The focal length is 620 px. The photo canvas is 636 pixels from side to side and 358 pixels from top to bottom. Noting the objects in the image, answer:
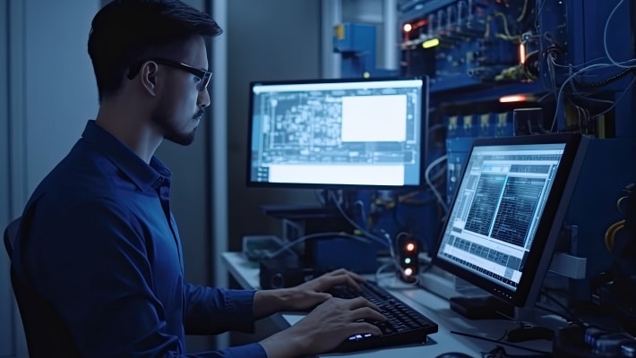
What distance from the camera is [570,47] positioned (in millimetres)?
1457

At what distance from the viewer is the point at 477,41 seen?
2016 millimetres

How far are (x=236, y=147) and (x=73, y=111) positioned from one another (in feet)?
2.20

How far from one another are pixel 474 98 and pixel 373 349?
1.25m

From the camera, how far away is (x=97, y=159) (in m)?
1.14

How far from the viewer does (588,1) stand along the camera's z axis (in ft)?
4.74

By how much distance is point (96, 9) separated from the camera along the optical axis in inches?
98.3

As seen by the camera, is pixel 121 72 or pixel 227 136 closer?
pixel 121 72

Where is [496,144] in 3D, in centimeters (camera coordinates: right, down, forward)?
(40, -8, 141)

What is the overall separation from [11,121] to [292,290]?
151 cm

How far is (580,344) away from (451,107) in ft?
4.97

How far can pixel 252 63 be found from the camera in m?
2.73

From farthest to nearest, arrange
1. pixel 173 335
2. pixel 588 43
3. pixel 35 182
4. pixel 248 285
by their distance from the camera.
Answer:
pixel 35 182 > pixel 248 285 > pixel 588 43 > pixel 173 335

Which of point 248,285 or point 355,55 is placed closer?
point 248,285

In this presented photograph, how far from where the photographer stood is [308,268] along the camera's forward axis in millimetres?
1926

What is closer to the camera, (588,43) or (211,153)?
(588,43)

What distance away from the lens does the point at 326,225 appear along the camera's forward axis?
202 centimetres

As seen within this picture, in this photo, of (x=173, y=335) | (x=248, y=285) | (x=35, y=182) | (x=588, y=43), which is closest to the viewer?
(x=173, y=335)

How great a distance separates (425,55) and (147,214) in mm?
1480

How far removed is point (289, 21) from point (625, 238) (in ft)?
6.17

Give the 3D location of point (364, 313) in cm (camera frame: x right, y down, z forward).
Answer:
(9, 26, 121)

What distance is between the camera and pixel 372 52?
2439 millimetres

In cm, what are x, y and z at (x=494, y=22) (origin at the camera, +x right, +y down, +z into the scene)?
(54, -48, 193)
